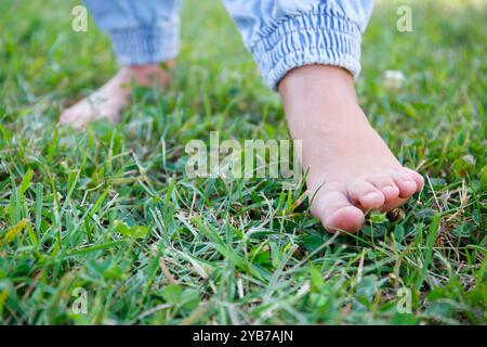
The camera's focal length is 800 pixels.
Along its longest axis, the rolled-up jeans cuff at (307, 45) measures 7.8 centimetres.
